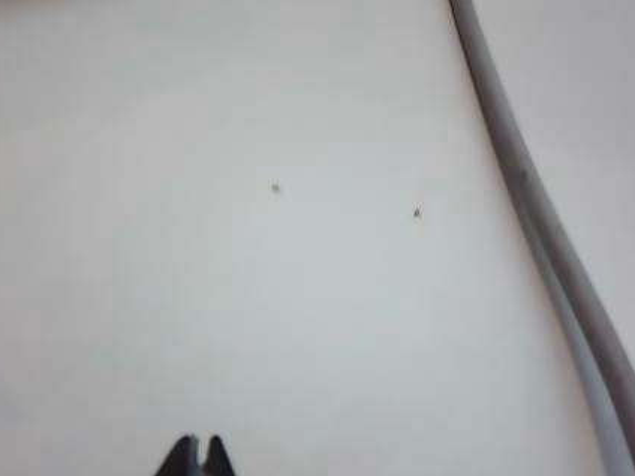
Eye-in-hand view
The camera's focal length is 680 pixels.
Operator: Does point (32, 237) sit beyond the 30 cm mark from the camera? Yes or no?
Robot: no
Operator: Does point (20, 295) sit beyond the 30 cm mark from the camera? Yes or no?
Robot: no
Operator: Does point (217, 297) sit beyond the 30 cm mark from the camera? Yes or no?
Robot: no
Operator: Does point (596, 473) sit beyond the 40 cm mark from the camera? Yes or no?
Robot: no
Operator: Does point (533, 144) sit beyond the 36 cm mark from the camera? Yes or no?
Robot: no
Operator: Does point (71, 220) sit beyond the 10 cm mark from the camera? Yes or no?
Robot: yes
